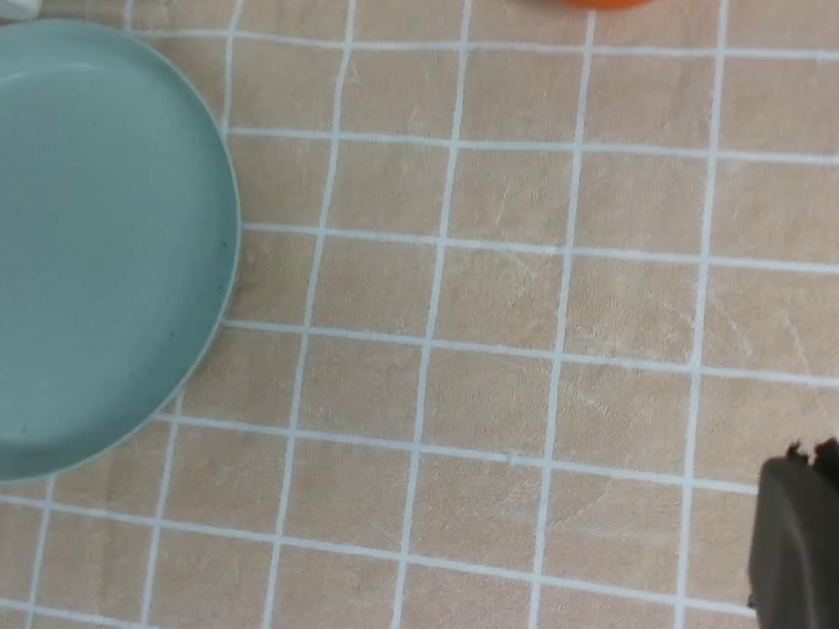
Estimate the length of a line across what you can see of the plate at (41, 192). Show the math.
Physical size ≈ 18.4 cm
Opposite edges: (42, 22), (42, 475)
Size in pixels = 475 − 22 = 453 px
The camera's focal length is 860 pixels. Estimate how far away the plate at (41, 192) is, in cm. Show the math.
Distance = focal length × physical size / size in pixels = 860 × 18.4 / 453 = 34.9 cm
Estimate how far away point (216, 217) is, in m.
0.344
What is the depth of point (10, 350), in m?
0.356
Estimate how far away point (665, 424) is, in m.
0.302
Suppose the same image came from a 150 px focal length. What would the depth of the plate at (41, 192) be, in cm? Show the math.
Distance = focal length × physical size / size in pixels = 150 × 18.4 / 453 = 6.1 cm
